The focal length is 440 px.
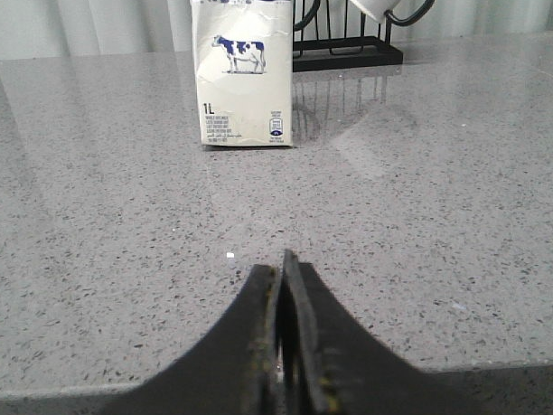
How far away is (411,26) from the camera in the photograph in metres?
0.72

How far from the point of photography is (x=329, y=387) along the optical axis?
0.07 meters

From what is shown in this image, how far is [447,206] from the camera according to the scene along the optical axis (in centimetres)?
26.9

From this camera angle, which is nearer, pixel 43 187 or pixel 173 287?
pixel 173 287

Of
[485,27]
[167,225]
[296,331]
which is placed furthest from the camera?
[485,27]

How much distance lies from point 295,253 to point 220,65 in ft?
0.54

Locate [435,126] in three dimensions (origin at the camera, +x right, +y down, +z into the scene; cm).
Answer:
(13.8, -7.1, 38.5)

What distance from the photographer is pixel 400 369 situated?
0.07m

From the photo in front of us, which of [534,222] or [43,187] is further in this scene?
[43,187]

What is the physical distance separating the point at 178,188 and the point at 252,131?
79 mm

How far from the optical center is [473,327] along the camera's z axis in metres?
0.19

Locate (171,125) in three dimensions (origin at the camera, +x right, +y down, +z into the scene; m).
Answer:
(-0.100, -0.078, 0.420)

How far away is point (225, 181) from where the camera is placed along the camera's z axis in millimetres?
314

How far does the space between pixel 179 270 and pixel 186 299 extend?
23mm

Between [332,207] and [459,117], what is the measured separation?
197 millimetres

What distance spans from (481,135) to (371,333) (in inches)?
9.61

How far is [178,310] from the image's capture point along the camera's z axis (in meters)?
0.20

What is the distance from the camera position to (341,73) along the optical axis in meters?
0.56

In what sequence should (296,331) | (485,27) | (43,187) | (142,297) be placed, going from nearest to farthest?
(296,331)
(142,297)
(43,187)
(485,27)

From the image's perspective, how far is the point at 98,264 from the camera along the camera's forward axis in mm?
237

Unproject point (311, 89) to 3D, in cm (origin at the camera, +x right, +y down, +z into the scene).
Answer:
(4.0, -13.5, 50.3)

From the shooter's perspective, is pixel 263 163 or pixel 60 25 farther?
pixel 60 25

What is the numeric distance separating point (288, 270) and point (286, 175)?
0.673 feet
